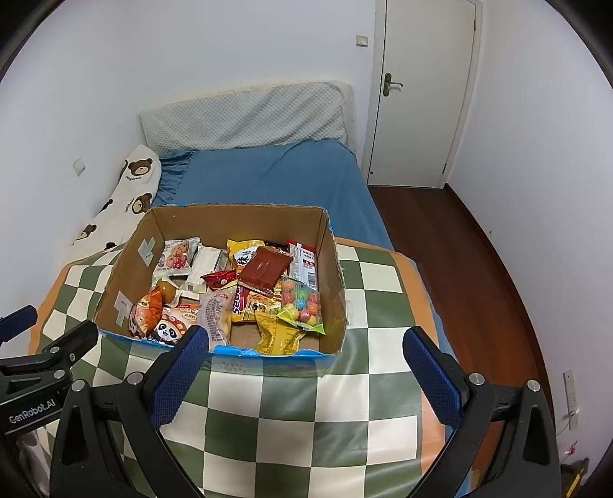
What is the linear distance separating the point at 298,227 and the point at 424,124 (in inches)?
71.85

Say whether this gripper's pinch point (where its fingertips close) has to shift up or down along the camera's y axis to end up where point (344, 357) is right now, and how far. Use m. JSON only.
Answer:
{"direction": "down", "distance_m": 0.110}

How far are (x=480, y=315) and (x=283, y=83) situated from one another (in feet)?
6.625

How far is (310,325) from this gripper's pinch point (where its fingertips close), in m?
0.204

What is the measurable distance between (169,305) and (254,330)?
0.151 metres

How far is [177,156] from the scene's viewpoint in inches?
55.16

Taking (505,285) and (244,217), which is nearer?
(244,217)

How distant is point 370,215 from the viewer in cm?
103.1

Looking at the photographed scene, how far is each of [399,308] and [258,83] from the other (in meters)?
1.623

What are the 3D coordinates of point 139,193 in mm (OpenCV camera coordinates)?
(-947, -380, 1073)

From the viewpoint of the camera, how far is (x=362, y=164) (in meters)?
1.848

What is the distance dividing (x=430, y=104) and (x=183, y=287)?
2.033m

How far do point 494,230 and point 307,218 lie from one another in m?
1.840

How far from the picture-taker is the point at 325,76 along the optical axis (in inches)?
49.32

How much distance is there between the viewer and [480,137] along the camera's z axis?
1.362 metres

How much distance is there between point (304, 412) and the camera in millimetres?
285

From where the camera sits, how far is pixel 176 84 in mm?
1128

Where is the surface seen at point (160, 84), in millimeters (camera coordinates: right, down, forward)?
(-1018, -1243, 1081)

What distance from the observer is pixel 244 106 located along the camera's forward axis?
132.1cm

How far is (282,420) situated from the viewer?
10.87 inches

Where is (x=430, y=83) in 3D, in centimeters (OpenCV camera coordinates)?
(96.1, -135.1, 123.4)

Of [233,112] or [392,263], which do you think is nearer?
[392,263]

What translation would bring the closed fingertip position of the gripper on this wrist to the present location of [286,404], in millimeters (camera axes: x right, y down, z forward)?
(-27, 167, 161)

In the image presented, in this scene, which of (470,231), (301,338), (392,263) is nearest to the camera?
(301,338)

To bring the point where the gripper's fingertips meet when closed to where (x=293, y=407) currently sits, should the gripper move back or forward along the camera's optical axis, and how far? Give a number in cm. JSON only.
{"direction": "forward", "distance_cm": 15.9}

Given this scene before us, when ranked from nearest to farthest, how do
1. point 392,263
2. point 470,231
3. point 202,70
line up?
point 392,263, point 202,70, point 470,231
